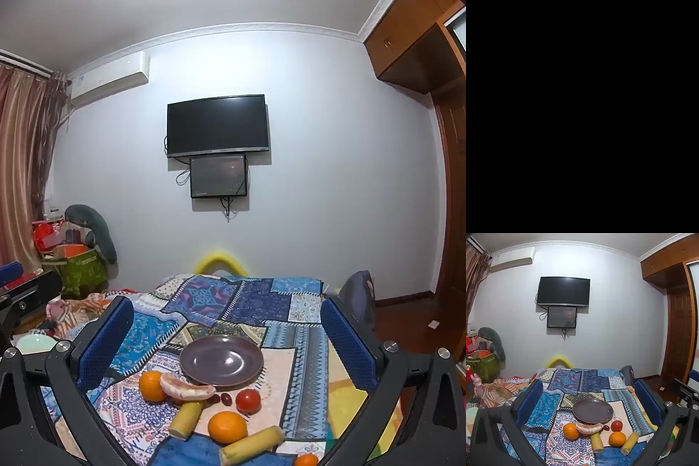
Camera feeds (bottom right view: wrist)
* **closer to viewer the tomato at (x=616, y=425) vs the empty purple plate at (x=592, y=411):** the tomato
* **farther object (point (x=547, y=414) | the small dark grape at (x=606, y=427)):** point (x=547, y=414)
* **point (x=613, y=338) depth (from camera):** 1662 mm
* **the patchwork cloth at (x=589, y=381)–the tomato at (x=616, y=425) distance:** 448 mm
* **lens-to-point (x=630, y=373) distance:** 1575 mm
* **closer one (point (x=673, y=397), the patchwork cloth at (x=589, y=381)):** the patchwork cloth at (x=589, y=381)
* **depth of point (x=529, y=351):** 1477 mm
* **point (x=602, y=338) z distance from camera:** 1631 mm
